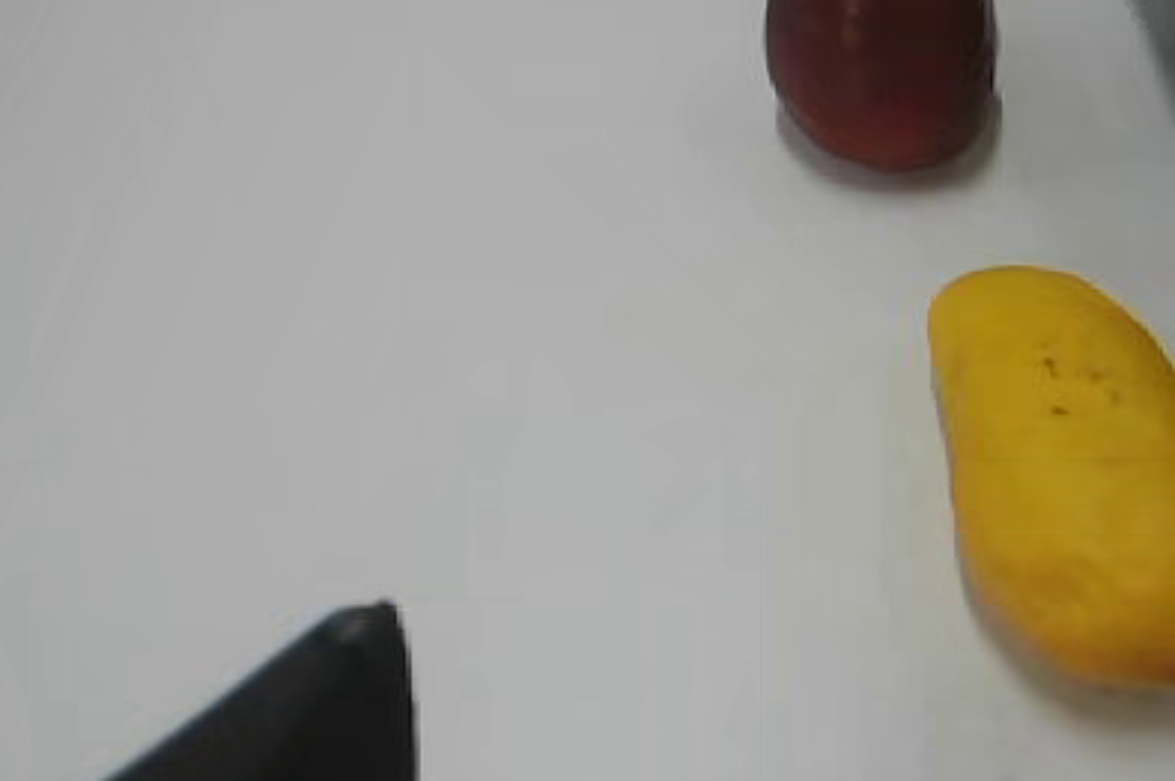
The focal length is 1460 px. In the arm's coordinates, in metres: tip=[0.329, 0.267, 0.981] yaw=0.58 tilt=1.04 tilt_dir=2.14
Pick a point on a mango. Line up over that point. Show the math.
Mango: pixel (1081, 472)
Where the gripper would land: below the image
Offset right in the image ~ 0.067 m
Offset up in the image ~ 0.133 m
Image right, in the arm's axes = (cos(yaw), sin(yaw)) = (cos(0.58), sin(0.58)) = (0.836, 0.548)
Image up, in the arm's axes = (-sin(yaw), cos(yaw)) = (-0.548, 0.836)
Move = offset right * image right + offset up * image up = 0.067 * (0.836, 0.548) + 0.133 * (-0.548, 0.836) = (-0.017, 0.148) m
New position = tip + move = (0.329, 0.267) + (-0.017, 0.148) = (0.312, 0.415) m
Length of the move = sqrt((-0.017)**2 + 0.148**2) = 0.149 m
Already lined up (within 0.02 m)? 0.149 >= 0.02, so no
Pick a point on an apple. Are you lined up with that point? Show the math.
Apple: pixel (881, 34)
Where the gripper would land: below the image
Offset right in the image ~ 0.025 m
Offset up in the image ~ 0.295 m
Image right, in the arm's axes = (cos(yaw), sin(yaw)) = (cos(0.58), sin(0.58)) = (0.836, 0.548)
Image up, in the arm's axes = (-sin(yaw), cos(yaw)) = (-0.548, 0.836)
Move = offset right * image right + offset up * image up = 0.025 * (0.836, 0.548) + 0.295 * (-0.548, 0.836) = (-0.141, 0.260) m
New position = tip + move = (0.329, 0.267) + (-0.141, 0.260) = (0.188, 0.527) m
Length of the move = sqrt((-0.141)**2 + 0.260**2) = 0.296 m
Lined up (within 0.02 m)? 0.296 >= 0.02, so no
